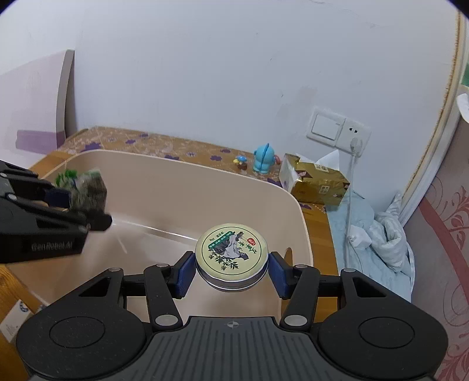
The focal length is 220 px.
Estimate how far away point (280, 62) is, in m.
0.440
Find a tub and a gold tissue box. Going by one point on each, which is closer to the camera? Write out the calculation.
Tub: pixel (182, 176), depth ≈ 26.8 cm
Gold tissue box: pixel (317, 182), depth ≈ 41.7 cm
Depths: 26.8 < 41.7
Closer: tub
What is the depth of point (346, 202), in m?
0.522
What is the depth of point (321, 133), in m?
0.524
